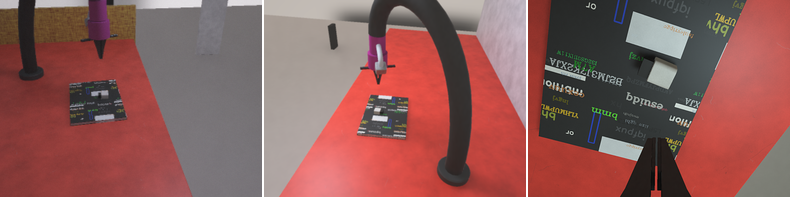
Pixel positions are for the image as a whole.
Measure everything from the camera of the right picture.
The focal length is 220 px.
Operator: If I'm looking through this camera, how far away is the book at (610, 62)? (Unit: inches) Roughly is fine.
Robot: roughly 9 in
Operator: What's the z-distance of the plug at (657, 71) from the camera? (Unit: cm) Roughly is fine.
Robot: roughly 21 cm
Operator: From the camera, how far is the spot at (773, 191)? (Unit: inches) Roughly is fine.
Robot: roughly 60 in
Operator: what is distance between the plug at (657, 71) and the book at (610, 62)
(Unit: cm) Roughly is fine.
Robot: roughly 5 cm
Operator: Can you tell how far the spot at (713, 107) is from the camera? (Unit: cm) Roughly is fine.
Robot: roughly 25 cm
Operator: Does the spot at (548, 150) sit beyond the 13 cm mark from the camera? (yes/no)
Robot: yes
